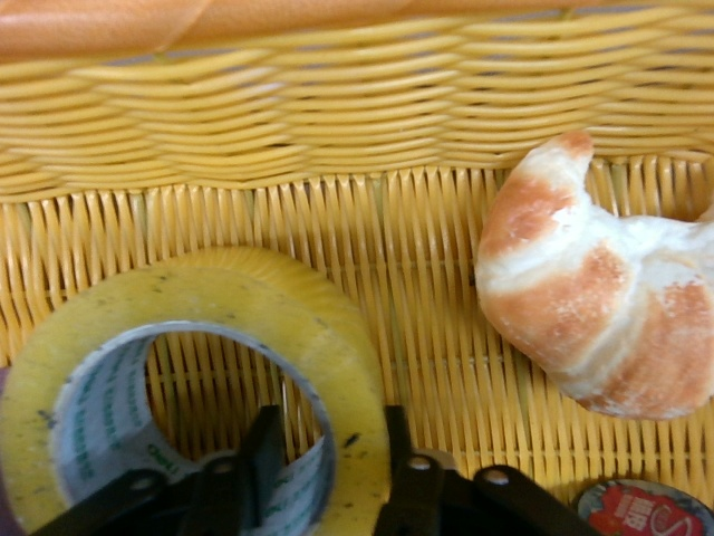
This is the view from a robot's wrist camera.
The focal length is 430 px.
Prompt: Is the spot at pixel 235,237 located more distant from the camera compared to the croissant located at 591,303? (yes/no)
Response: Yes

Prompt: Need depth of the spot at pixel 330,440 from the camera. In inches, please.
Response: Roughly 5 inches

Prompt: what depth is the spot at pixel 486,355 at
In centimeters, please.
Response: Roughly 17 centimeters

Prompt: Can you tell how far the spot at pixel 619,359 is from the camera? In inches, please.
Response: Roughly 5 inches

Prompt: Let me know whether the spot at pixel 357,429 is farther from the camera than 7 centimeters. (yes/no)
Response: Yes

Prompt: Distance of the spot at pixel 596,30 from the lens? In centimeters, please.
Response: Roughly 10 centimeters

